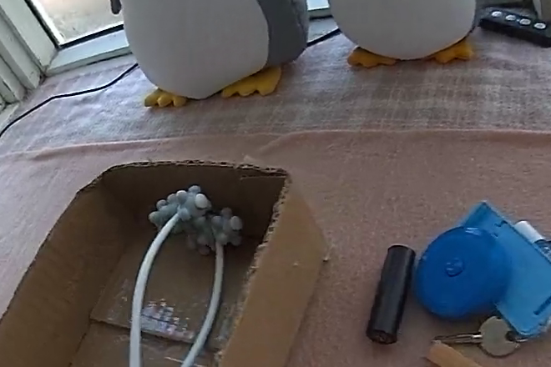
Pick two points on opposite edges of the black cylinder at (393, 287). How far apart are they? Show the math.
Physical span ≈ 5.5 cm
Endpoints: (378, 344), (405, 245)
Apparent span = √((405 − 378)² + (344 − 245)²) = 103 px
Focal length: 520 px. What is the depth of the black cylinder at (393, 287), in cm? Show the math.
Depth = focal length × physical span ÷ apparent span = 520 × 5.5 ÷ 103 = 27.8 cm
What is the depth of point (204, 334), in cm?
28.1
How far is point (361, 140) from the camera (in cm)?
35.8
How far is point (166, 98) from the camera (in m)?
0.467
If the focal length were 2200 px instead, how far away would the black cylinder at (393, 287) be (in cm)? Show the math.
Depth = focal length × physical span ÷ apparent span = 2200 × 5.5 ÷ 103 = 117.5 cm
